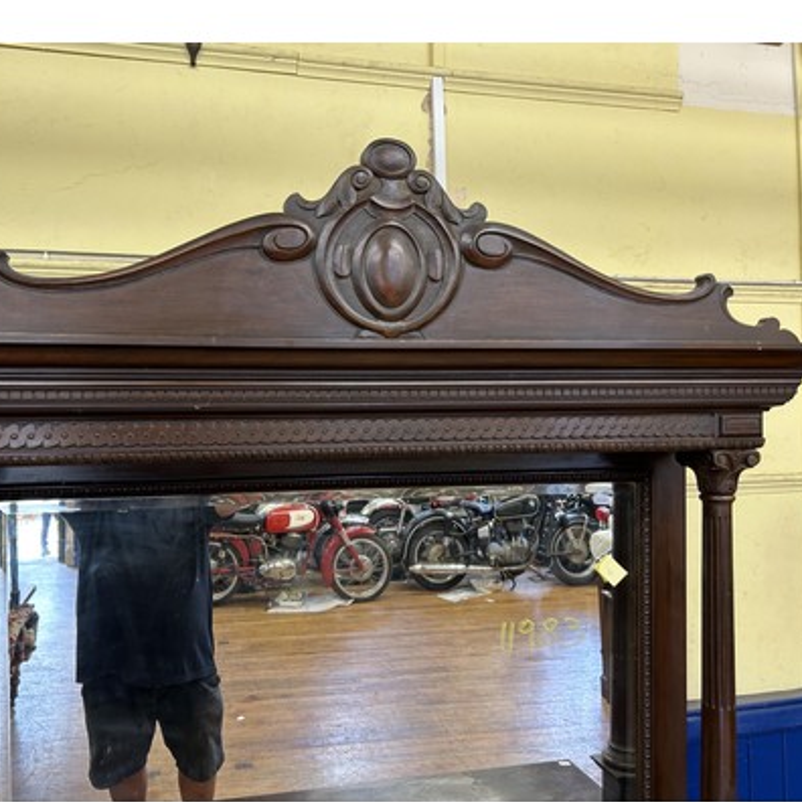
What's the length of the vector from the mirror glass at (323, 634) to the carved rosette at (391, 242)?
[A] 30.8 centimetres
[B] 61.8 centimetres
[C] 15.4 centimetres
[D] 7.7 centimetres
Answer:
B
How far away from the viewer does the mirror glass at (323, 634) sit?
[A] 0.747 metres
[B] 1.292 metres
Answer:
B
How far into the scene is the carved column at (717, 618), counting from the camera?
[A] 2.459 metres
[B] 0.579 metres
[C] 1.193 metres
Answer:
C
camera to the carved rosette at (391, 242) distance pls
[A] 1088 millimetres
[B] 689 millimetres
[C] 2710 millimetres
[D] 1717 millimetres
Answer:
A
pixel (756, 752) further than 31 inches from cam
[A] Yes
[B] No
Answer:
A
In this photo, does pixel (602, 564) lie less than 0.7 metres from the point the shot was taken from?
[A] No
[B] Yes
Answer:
A
